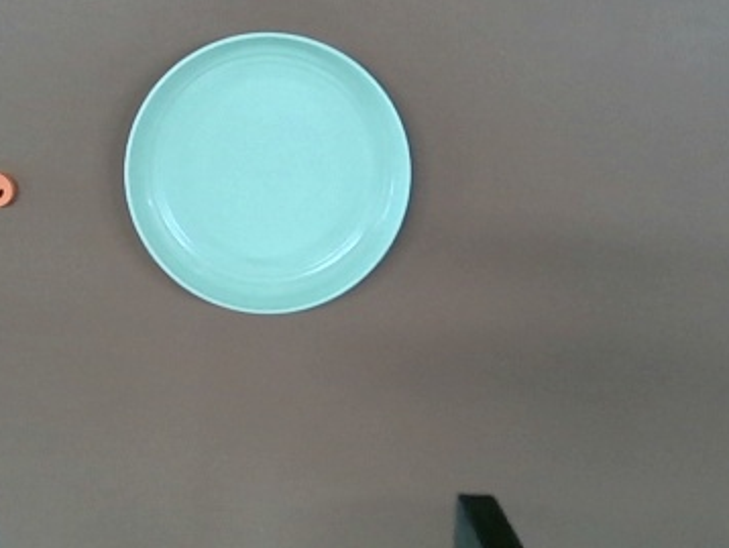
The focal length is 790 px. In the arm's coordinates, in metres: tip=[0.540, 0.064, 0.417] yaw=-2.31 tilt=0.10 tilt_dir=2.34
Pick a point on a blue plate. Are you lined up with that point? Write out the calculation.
Blue plate: at (267, 155)
Where the gripper would land: (267, 184)
Offset right in the image ≈ 0.000 m
Offset up in the image ≈ 0.021 m
Image right, in the arm's axes = (cos(yaw), sin(yaw)) = (cos(-2.31), sin(-2.31)) = (-0.674, -0.739)
Image up, in the arm's axes = (-sin(yaw), cos(yaw)) = (0.739, -0.674)
Move = offset right · image right + offset up · image up = 0.000 · (-0.674, -0.739) + 0.021 · (0.739, -0.674) = (0.016, -0.014) m
Target = tip + move = (0.540, 0.064) + (0.016, -0.014) = (0.556, 0.050) m
Length of the move = √(0.016² + (-0.014)²) = 0.021 m
Lined up (within 0.02 m)? 0.021 ≥ 0.02, so no
